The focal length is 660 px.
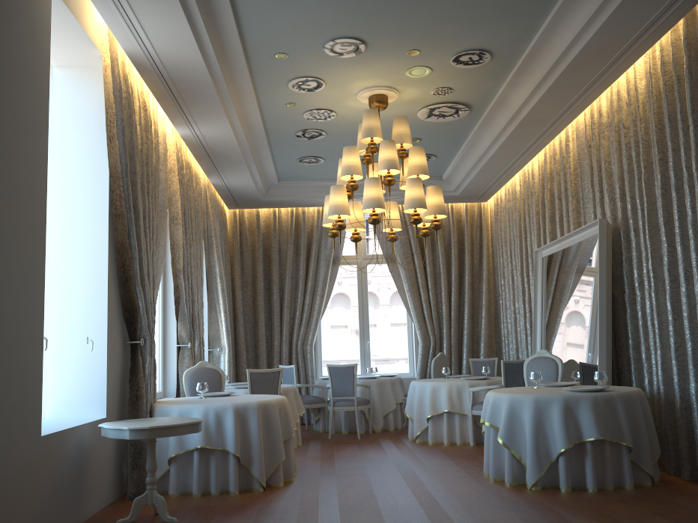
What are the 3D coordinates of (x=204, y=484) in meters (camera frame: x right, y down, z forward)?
(-1.35, 2.08, 6.16)

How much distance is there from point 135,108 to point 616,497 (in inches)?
229

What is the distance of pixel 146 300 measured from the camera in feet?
21.3

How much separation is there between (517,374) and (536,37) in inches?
163

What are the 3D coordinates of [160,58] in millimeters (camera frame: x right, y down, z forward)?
(-1766, -1902, 6222)

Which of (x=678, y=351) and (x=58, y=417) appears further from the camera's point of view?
(x=678, y=351)

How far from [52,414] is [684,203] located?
605 centimetres

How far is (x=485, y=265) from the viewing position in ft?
41.4

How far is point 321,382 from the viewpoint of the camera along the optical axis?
1099cm

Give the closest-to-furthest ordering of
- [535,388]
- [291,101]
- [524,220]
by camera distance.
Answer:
[535,388], [291,101], [524,220]

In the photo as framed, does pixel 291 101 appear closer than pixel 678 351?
No

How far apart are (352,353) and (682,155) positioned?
13885 mm

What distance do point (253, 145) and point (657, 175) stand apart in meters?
5.31

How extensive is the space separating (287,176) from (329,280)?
7.61ft

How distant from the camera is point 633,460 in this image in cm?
598

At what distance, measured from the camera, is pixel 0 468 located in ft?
12.9

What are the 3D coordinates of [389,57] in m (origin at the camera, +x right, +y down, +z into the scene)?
(0.42, -2.14, 6.97)

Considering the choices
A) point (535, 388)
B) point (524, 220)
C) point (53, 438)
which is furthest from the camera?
point (524, 220)

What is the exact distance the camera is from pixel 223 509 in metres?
5.50

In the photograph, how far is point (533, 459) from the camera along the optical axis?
19.4ft

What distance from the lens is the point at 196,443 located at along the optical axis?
6.07 m

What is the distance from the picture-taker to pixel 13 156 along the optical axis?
4.25 meters

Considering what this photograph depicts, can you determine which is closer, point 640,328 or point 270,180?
point 640,328
